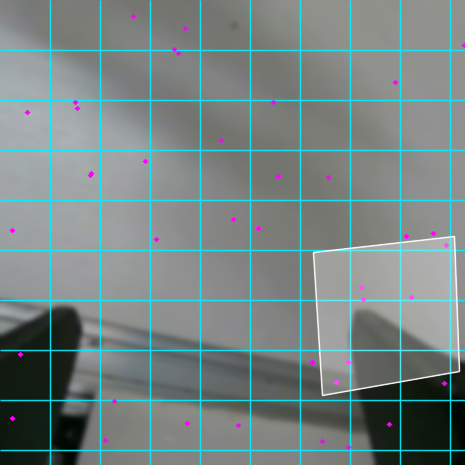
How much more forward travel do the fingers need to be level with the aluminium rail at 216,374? About 12.7cm.
